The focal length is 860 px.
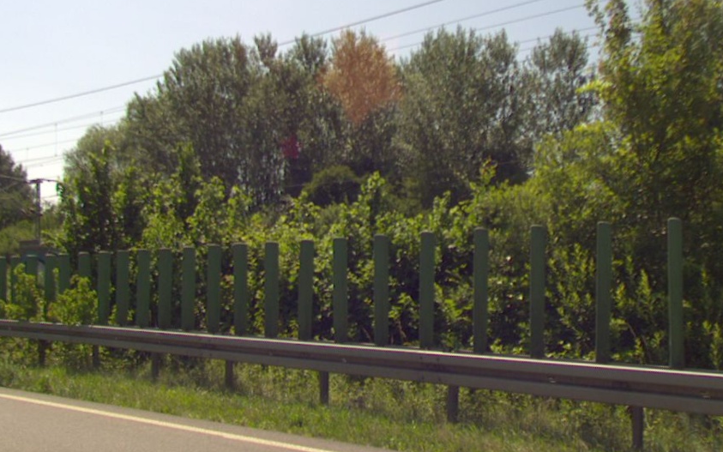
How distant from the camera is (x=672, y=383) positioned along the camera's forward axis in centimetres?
668

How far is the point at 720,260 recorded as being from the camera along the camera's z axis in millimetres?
9968

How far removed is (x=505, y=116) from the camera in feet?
151

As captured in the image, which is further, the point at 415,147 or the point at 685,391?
the point at 415,147

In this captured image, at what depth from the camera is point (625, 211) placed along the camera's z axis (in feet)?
36.0

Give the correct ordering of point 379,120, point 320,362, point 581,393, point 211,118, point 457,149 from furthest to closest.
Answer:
point 211,118 → point 379,120 → point 457,149 → point 320,362 → point 581,393

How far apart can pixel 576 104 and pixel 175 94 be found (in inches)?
1114

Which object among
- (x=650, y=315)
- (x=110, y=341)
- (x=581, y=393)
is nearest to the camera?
(x=581, y=393)

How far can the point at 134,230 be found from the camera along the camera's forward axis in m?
19.2

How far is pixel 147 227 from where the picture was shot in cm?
1890

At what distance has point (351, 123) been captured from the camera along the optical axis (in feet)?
175

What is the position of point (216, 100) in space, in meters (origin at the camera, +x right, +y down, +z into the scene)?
(-10.16, -8.48, 59.52)

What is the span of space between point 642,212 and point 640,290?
160 centimetres

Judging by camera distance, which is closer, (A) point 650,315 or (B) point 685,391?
(B) point 685,391

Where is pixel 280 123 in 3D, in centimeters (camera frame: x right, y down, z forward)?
(-526, -637, 5521)

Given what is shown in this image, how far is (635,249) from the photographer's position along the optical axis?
1041 centimetres

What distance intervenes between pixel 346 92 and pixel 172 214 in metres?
37.0

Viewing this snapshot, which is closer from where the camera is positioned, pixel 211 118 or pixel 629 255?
pixel 629 255

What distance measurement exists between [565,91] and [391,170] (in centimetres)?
1150

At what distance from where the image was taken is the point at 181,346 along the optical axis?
1180 centimetres

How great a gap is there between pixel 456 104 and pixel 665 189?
36.3 meters

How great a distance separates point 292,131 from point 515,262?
152 ft

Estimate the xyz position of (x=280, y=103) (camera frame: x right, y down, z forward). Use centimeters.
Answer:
(-523, -755, 5442)
